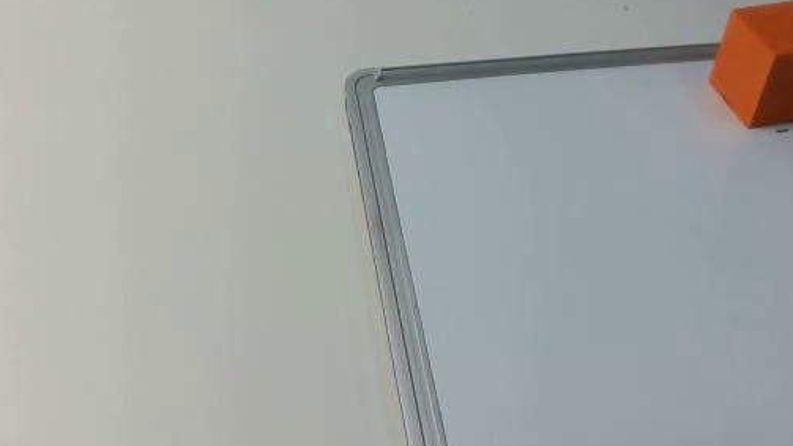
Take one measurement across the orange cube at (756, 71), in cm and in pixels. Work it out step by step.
Physical size: about 6.8 cm
Edge pixels: (756, 5), (756, 126)
Size in the image = 126 - 5 = 121 px
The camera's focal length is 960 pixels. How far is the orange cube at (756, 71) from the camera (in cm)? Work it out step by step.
Distance from the camera = focal length * physical size / size in the image = 960 * 6.8 / 121 = 54.0 cm
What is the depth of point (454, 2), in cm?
67.1
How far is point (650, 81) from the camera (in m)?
0.60
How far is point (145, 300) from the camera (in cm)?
49.6
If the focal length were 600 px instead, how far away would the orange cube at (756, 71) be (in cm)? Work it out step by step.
Distance from the camera = focal length * physical size / size in the image = 600 * 6.8 / 121 = 33.7 cm
